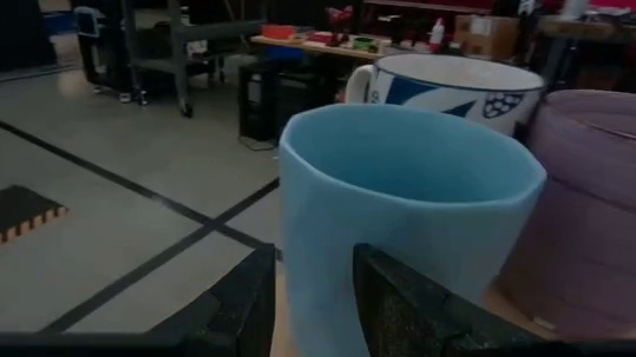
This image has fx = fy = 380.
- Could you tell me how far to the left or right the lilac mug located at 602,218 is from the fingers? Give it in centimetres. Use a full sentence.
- To be in line with the lilac mug located at 602,218, the fingertips should slide 11.7 cm to the right.
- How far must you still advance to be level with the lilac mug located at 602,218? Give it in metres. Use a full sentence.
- The approach-axis offset between the TCP and the lilac mug located at 602,218 is 0.043 m.
